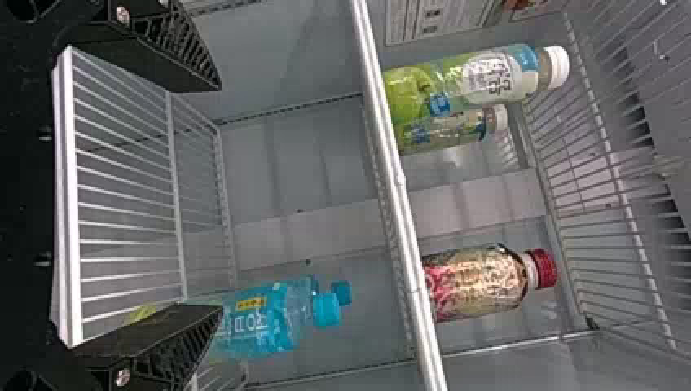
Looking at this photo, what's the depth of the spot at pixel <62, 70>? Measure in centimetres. About 32.2 cm
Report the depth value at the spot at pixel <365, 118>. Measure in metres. About 0.647 m
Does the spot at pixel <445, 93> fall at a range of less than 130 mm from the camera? Nope
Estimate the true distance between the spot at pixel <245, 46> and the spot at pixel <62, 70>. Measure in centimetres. About 19.8 cm
